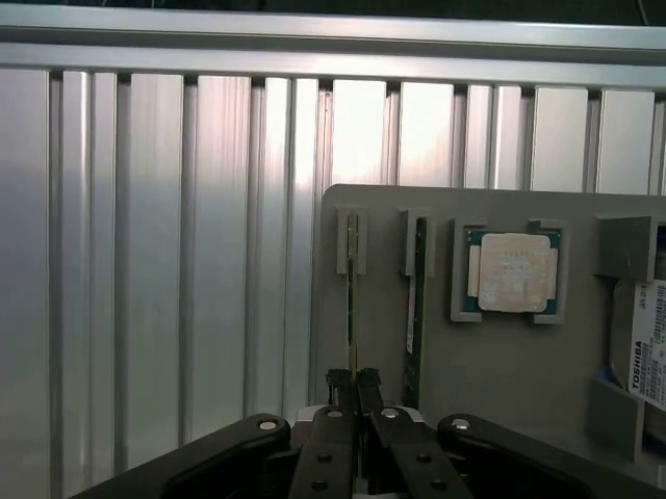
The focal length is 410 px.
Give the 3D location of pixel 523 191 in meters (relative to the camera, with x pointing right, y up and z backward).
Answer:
(0.112, 0.037, -0.237)

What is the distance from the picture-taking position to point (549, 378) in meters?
0.240

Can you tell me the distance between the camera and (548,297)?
226 millimetres

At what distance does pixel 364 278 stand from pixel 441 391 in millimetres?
81

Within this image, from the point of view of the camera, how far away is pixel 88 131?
0.800 ft

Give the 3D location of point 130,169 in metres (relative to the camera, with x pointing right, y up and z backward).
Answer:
(-0.121, 0.051, -0.245)

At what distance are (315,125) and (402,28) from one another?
0.076 m

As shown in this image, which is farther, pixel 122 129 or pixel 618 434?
pixel 122 129

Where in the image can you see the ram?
(354, 303)

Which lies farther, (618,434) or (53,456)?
(53,456)

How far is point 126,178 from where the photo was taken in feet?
0.807

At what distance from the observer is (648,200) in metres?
0.239

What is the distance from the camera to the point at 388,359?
0.239 meters

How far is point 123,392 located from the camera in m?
0.250

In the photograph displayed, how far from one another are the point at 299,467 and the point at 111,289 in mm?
210

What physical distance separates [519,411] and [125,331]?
0.242 m

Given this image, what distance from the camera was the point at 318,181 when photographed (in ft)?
0.803
